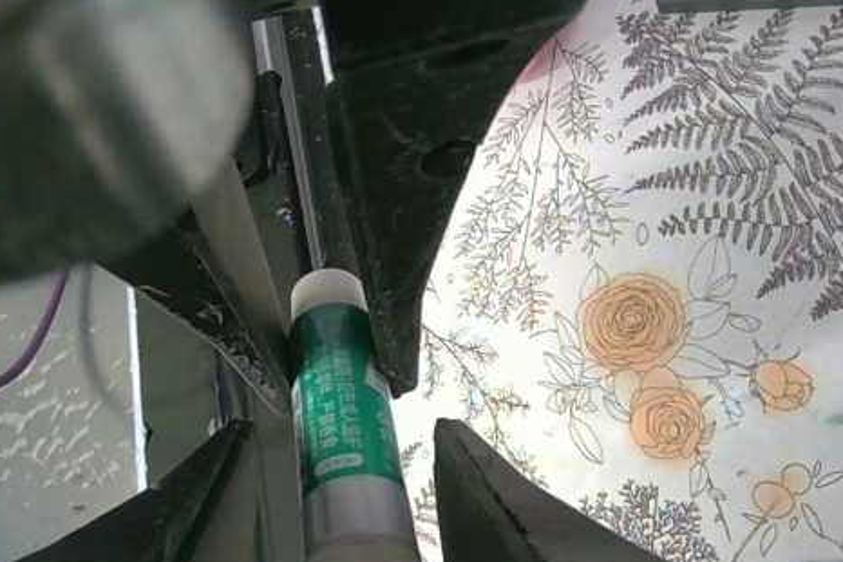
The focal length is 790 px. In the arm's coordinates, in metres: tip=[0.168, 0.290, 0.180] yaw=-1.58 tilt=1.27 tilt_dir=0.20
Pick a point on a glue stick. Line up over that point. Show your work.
Glue stick: pixel (359, 519)
Spot straight below the gripper: (620, 515)
Gap right in the image ≈ 0.012 m, after correcting for the viewing angle (in raw pixels, the point is left of the landing spot)
Gap up in the image ≈ -0.018 m
Image right, in the arm's axes = (cos(yaw), sin(yaw)) = (cos(-1.58), sin(-1.58)) = (-0.009, -1.000)
Image up, in the arm's axes = (-sin(yaw), cos(yaw)) = (1.000, -0.009)
Move = gap right * image right + gap up * image up = 0.012 * (-0.009, -1.000) + (-0.018) * (1.000, -0.009) = (-0.018, -0.012) m
Target = tip + move = (0.168, 0.290) + (-0.018, -0.012) = (0.150, 0.278) m
Length of the move = sqrt((-0.018)^2 + (-0.012)^2) = 0.022 m
Lined up before the move (within 0.02 m)? 0.022 >= 0.02, so no
